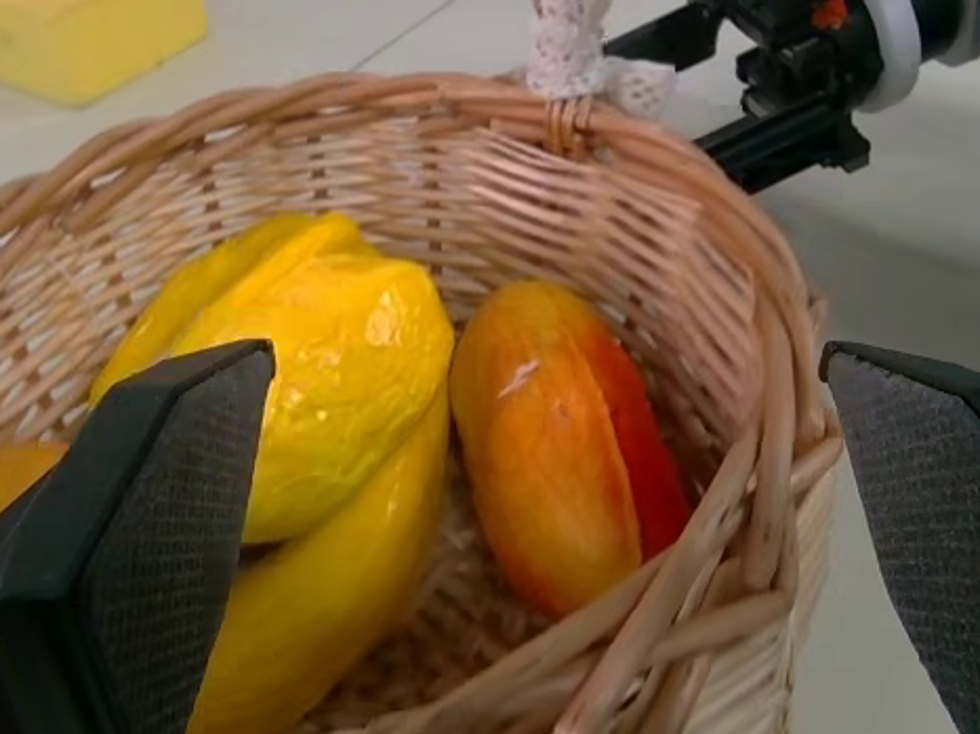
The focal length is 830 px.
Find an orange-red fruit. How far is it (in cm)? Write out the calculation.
Position in the image: (562, 446)
Edge pixels: (467, 478), (651, 405)
Apparent size = sqrt((651 - 467)^2 + (478 - 405)^2) = 198 px
Physical size ≈ 4.8 cm
Depth = focal length * physical size / apparent size = 830 * 4.8 / 198 = 20.1 cm
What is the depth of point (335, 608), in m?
0.185
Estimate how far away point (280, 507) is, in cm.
16.9
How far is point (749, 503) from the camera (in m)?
0.121
